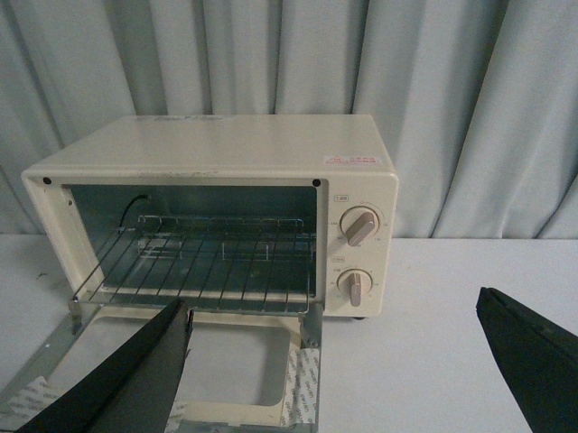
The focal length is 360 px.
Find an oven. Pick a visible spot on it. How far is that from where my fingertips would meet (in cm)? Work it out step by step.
Where the fingertips would meet: pixel (317, 301), depth: about 10.0 cm
Oven: pixel (256, 218), depth: about 54.2 cm
Forward = object depth - fingertip depth = 54.2 - 10.0 = 44.2 cm
Right of the fingertips: about -5.8 cm
Down from the fingertips: about -2.6 cm
Total distance = sqrt(forward^2 + right^2 + down^2) = sqrt(44.2^2 + (-5.8)^2 + (-2.6)^2) = 44.7 cm
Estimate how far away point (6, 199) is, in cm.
58.6
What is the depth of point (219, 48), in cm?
44.1
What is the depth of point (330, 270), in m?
0.374
